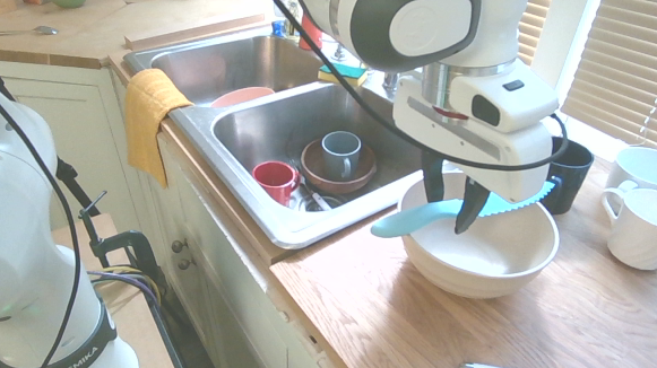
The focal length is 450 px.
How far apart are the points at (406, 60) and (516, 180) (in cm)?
15.3
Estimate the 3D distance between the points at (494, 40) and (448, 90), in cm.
5.8
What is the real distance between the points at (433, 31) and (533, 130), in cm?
13.5
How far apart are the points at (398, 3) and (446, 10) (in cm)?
4.0
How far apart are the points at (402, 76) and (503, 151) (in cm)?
16.2
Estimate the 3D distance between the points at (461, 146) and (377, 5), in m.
0.194
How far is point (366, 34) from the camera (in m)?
0.347
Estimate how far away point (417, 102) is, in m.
0.511
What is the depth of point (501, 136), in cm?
39.4
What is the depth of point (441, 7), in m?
0.338
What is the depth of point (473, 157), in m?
0.450
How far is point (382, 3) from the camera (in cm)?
33.3
